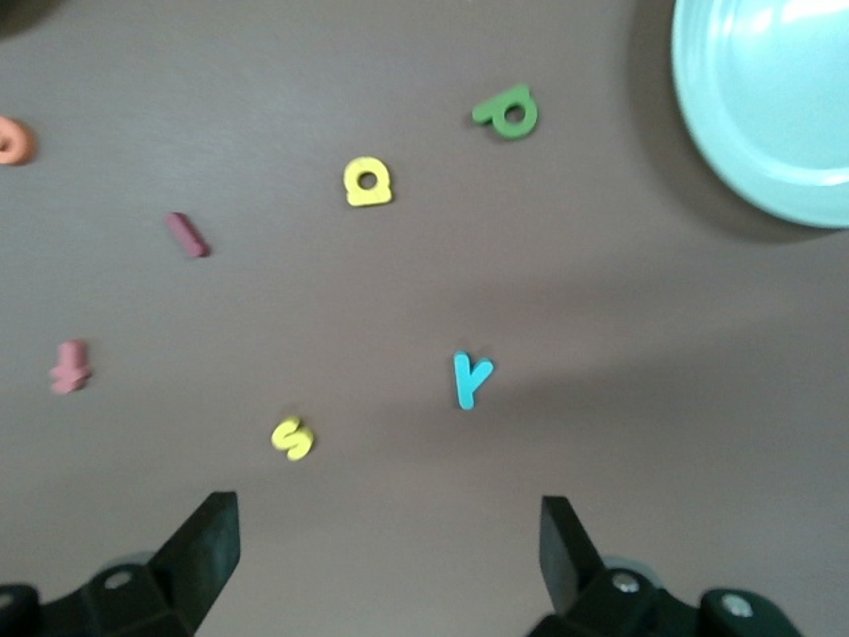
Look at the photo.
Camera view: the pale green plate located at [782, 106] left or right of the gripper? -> right
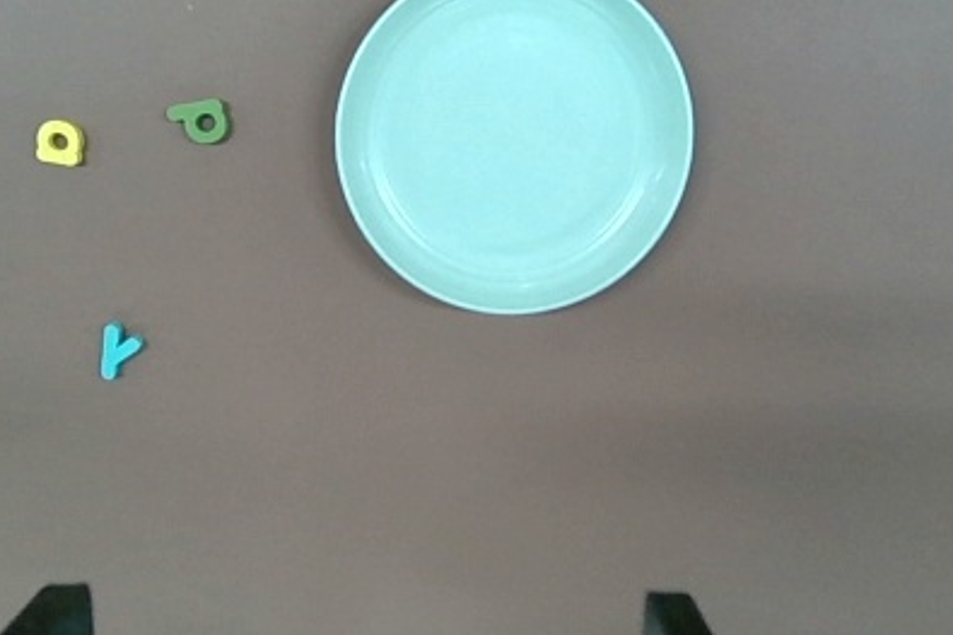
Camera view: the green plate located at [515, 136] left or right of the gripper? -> right
